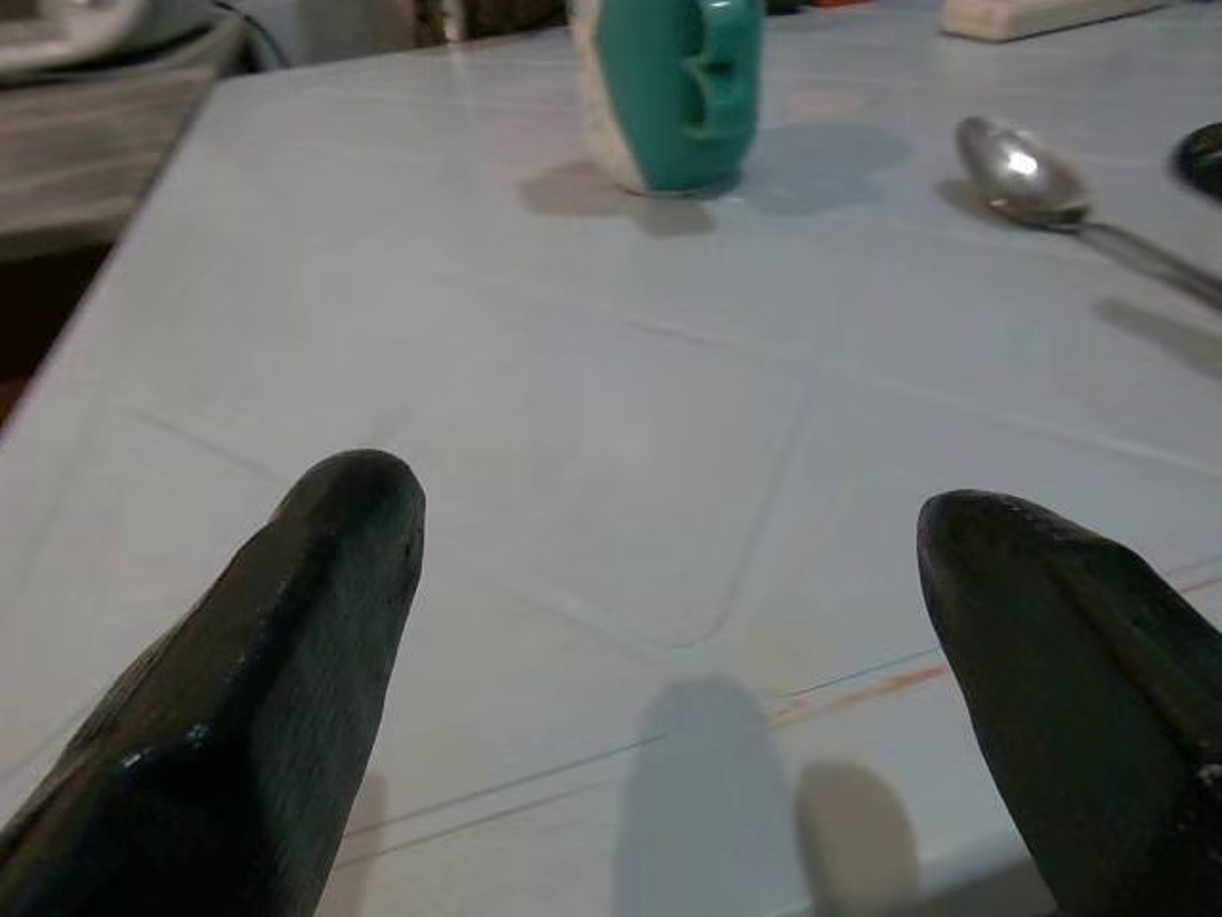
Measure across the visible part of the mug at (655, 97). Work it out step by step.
Physical span ~ 7.3 cm
Opposite edges: (583, 97), (757, 97)
Apparent span = 757 - 583 = 174 px
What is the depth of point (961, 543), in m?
0.092
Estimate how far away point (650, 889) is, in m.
0.117
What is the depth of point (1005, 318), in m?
0.243
